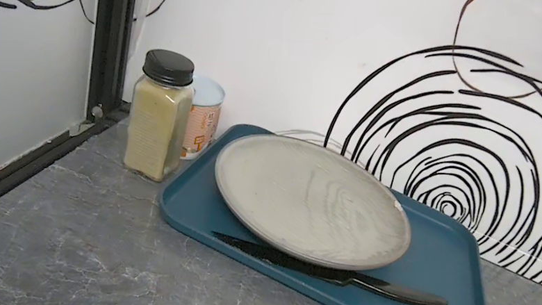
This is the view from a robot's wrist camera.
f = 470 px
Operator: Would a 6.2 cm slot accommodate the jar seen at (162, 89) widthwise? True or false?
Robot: true
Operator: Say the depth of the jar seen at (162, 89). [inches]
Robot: 15.7 in
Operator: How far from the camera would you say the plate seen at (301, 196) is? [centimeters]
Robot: 47.7 cm
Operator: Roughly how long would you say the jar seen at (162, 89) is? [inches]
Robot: 4.3 in
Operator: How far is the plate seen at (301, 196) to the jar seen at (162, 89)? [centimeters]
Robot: 17.0 cm
